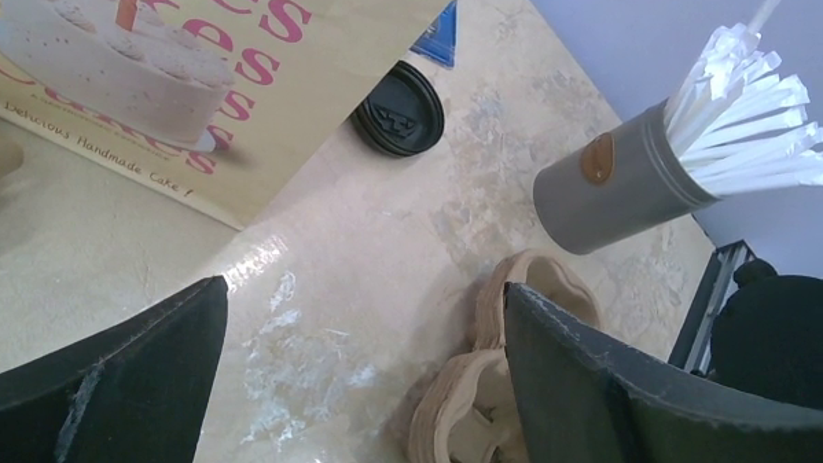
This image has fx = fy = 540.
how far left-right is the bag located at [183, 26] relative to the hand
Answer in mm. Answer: left 81 mm
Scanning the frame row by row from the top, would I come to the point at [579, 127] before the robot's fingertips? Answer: yes
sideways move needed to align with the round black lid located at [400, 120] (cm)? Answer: right 1.8 cm
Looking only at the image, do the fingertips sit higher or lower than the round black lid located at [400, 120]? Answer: lower
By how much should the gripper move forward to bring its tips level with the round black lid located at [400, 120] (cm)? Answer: around 30.2 cm
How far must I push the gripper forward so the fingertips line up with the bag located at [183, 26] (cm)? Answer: around 13.0 cm
